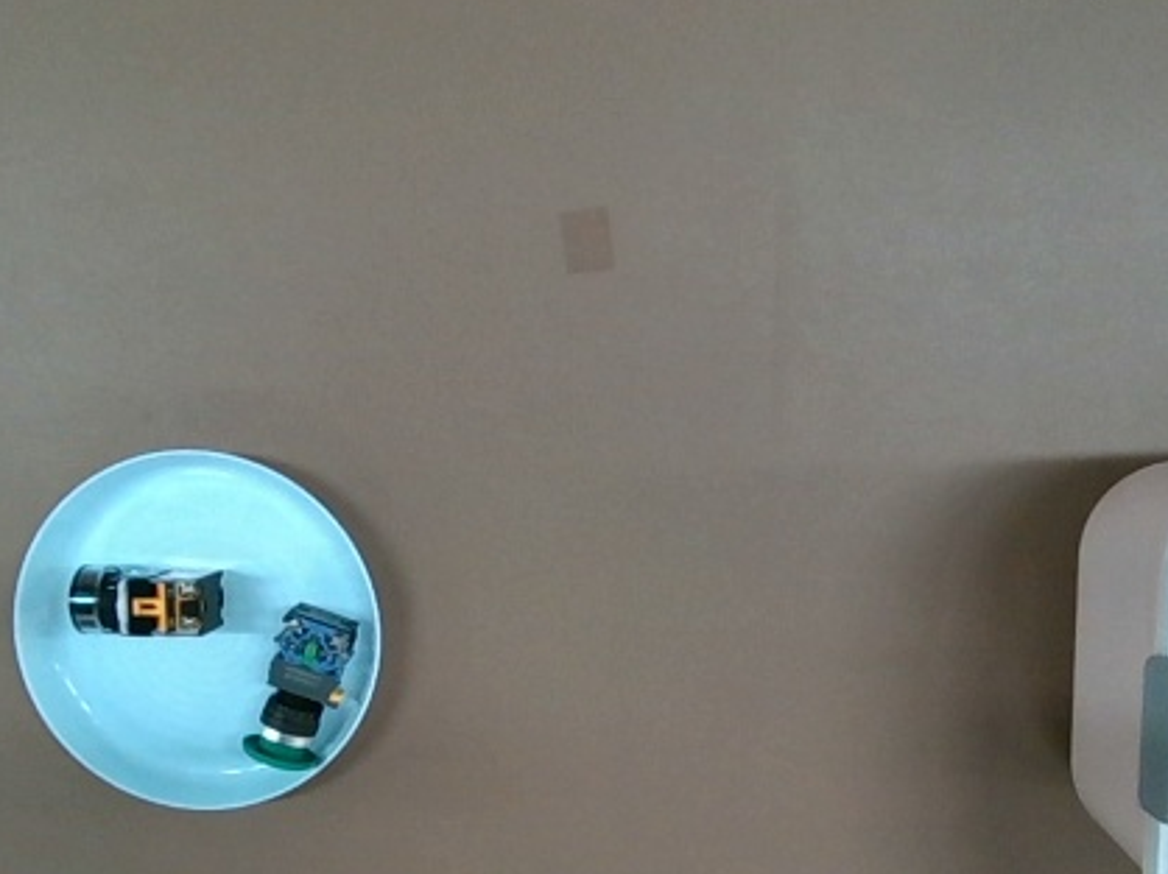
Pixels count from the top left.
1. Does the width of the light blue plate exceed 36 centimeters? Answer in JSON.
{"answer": false}
